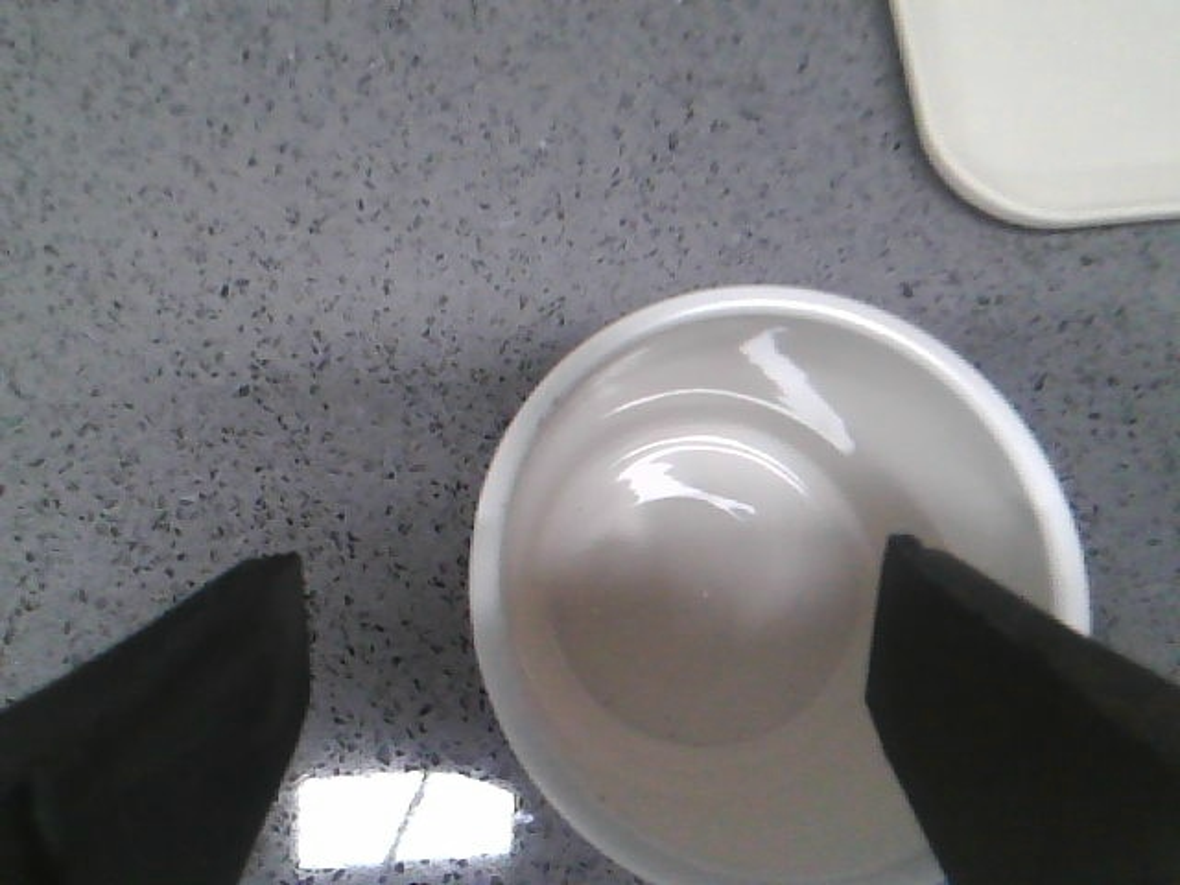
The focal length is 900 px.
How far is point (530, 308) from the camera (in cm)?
23.7
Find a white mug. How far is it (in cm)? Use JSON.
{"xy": [777, 592], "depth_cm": 22.1}
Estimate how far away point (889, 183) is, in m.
0.248
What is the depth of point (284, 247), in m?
0.240
